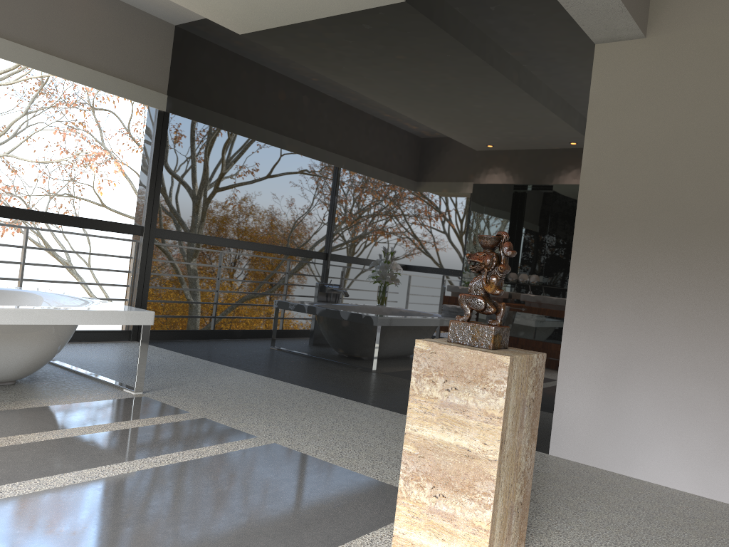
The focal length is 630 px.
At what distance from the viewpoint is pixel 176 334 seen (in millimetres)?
5587

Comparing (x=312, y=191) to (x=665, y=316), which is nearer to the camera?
(x=665, y=316)

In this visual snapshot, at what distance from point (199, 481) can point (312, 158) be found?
284 centimetres

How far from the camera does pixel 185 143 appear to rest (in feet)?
18.8

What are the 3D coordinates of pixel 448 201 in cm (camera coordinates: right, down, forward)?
(54, -42, 404)

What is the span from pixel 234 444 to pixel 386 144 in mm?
2297

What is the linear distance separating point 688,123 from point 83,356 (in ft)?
14.4

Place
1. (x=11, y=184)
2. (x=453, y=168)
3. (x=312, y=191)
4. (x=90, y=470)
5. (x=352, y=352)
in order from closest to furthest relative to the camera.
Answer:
(x=90, y=470)
(x=453, y=168)
(x=352, y=352)
(x=312, y=191)
(x=11, y=184)

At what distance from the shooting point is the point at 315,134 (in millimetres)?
4773

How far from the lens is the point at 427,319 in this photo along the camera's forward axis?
4.06 m

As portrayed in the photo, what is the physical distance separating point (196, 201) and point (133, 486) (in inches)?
140

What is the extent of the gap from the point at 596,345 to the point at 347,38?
9.24ft

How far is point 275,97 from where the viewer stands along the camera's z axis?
507 centimetres

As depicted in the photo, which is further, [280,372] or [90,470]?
[280,372]

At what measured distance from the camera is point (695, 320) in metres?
3.14

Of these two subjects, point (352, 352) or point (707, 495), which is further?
point (352, 352)

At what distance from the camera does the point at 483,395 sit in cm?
187

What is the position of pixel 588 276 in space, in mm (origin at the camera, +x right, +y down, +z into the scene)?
(1231, 52, 3472)

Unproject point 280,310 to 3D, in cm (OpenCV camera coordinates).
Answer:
(-65, 34, 485)

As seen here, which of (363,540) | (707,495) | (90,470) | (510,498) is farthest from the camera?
(707,495)

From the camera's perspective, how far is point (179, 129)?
19.0ft

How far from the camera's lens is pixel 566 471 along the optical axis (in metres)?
3.23

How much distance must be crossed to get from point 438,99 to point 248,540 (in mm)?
3022
